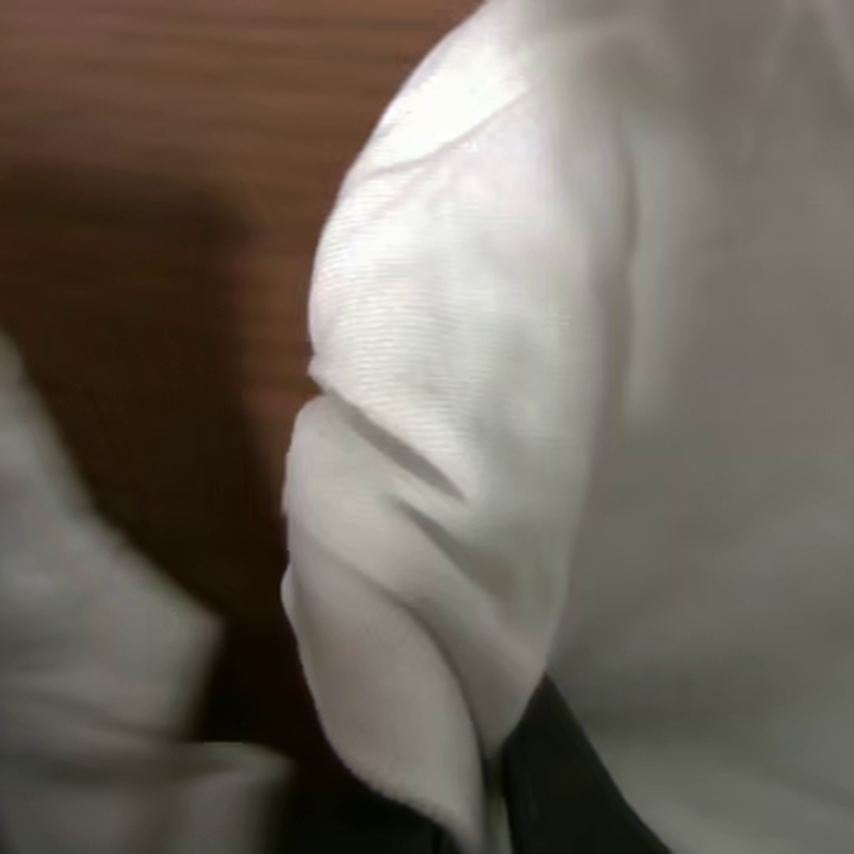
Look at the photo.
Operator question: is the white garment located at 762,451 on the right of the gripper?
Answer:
yes
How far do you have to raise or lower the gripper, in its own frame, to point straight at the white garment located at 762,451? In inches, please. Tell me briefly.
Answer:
Go 1.0in up.
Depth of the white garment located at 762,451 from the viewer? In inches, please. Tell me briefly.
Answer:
Depth: 4.0in.
